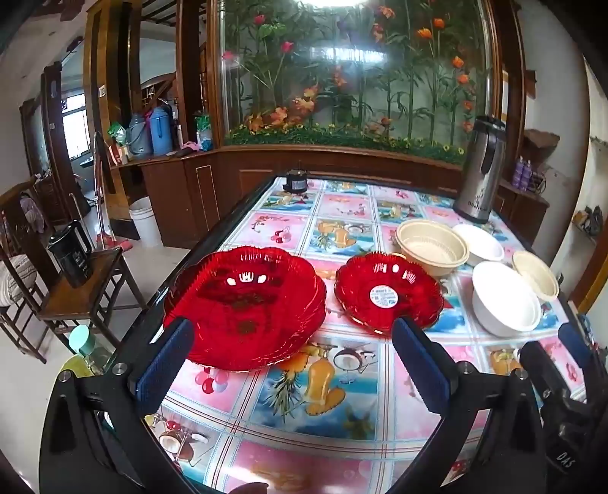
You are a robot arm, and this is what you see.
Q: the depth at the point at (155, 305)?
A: 31.4 cm
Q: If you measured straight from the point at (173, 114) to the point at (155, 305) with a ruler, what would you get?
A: 162.7 cm
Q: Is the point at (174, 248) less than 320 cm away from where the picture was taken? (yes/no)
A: yes
